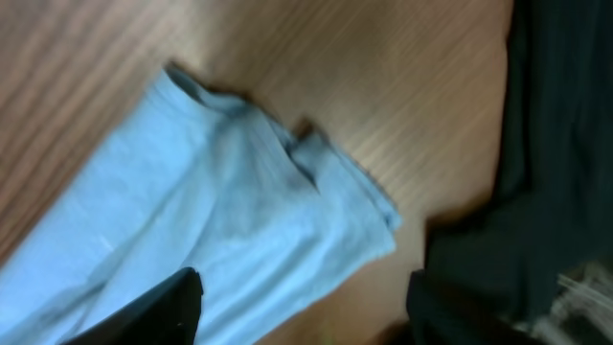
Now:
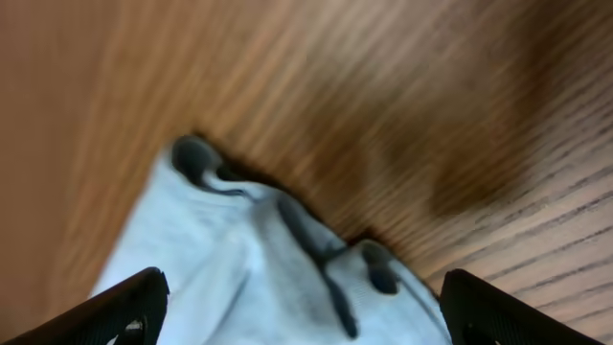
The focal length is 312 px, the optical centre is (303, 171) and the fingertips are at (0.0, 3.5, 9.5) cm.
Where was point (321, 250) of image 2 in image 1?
[281, 146]
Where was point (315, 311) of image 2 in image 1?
[292, 183]
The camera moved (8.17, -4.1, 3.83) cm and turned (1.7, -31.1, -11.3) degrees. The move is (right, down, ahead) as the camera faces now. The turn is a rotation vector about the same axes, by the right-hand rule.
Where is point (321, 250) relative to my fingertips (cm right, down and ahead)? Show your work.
Same point in image 1: (281, 146)
Lens distortion: small
With the camera's turn undone = (281, 146) rotated by (-1.7, 31.1, 11.3) degrees = (466, 167)
Parallax in x = 466 - 321 = 145 px
Pixels from centre = 466 - 303 = 163 px
Depth = (focal length * move right - pixels from centre * move ahead) / parallax = (312 * 8.17 - 163 * 3.83) / 145 = (2549.04 - 624.29) / 145 = 1924.75 / 145 = 13.3 cm
Right of the camera = (x - centre x) * depth / focal length = (321 - 303) * 13.3 / 312 = 0.8 cm
Down from the camera = (y - centre y) * depth / focal length = (250 - 171) * 13.3 / 312 = 3.4 cm
From the fingertips = (right, down, depth) - fingertips = (0.8, 3.4, 13.3) - (0.0, 3.5, 9.5) = (0.8, -0.1, 3.8) cm
Would closing now pinch that exact spot? no
